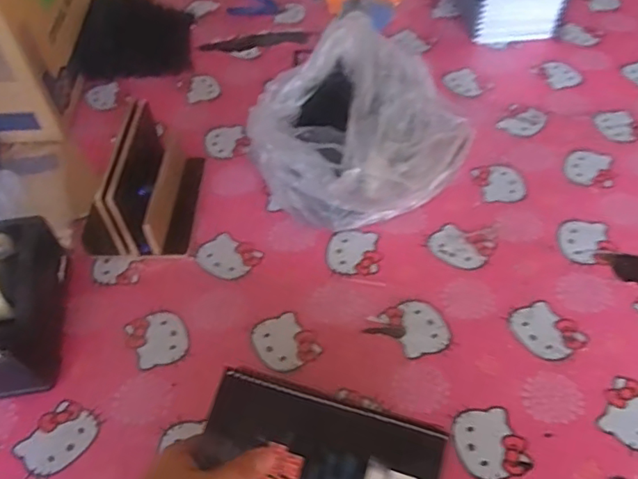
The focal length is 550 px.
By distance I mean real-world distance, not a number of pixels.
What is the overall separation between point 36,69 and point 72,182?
0.176 m

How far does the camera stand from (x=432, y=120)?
755 millimetres

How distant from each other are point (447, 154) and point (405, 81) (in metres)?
0.111

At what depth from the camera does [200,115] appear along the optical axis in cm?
98.9

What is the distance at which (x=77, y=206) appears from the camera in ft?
2.775

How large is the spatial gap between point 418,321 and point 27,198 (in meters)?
0.661

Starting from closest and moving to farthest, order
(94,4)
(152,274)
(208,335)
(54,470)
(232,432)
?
(232,432) < (54,470) < (208,335) < (152,274) < (94,4)

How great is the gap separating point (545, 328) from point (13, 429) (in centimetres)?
63.6

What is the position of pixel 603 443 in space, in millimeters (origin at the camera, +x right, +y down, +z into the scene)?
(307, 221, 582)

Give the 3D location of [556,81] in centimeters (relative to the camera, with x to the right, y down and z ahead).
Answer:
(42.8, -28.1, 102.7)

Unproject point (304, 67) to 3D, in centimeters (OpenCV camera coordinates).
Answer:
(-2.1, -24.6, 82.8)

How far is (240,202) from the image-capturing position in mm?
838

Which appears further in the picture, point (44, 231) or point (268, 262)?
point (268, 262)

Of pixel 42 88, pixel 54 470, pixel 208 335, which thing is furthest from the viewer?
pixel 42 88

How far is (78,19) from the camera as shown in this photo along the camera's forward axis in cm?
104.5

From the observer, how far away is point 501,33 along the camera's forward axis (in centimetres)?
108.9

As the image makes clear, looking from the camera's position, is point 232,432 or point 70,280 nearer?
point 232,432

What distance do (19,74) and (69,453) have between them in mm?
574

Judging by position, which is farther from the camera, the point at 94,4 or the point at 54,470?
the point at 94,4

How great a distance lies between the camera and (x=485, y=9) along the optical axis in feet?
3.464

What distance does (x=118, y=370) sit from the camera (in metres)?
0.648

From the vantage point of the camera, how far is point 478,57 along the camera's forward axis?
1.085m

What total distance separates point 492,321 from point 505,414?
0.123 meters
